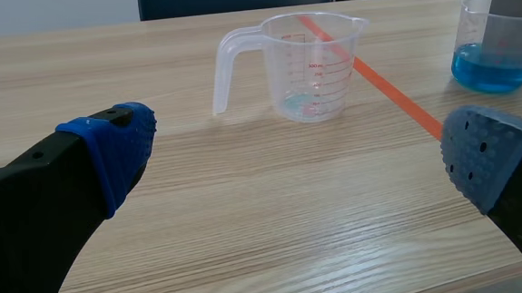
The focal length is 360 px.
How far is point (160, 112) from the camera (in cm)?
37.2
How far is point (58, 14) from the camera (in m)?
1.594
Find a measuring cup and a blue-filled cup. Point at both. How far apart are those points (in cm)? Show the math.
Measuring cup: at (309, 46), depth ~ 28.6 cm
Blue-filled cup: at (496, 57), depth ~ 35.9 cm
Offset across the image ~ 20.0 cm
Depth offset = 35.9 - 28.6 = 7.3 cm
Total distance = sqrt(offset across the image**2 + depth offset**2) = sqrt(20.0**2 + 7.3**2) = 21.3 cm
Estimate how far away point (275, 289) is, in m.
0.202
